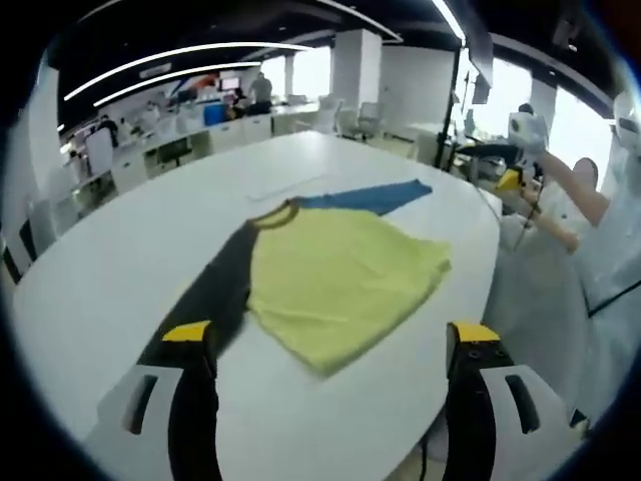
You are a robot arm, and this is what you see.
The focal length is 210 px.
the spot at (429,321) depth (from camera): 28 centimeters
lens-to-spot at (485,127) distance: 275 centimeters
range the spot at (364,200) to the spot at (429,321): 36 centimeters
